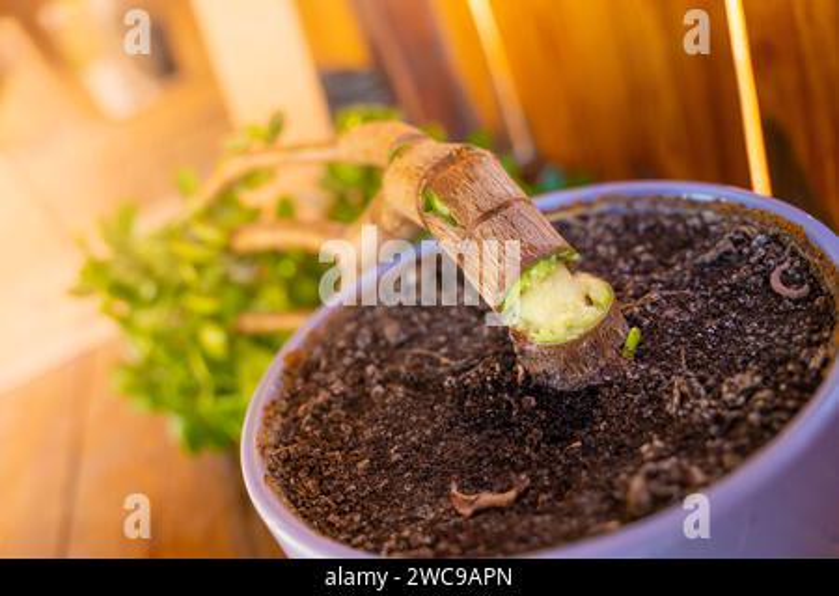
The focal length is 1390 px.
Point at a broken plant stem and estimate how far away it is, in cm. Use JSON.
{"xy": [485, 222], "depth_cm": 37.2}
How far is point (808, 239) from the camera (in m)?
0.388
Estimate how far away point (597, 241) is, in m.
0.446
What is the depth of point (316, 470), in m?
0.392
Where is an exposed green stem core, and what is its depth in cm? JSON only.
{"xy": [556, 302], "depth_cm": 38.1}
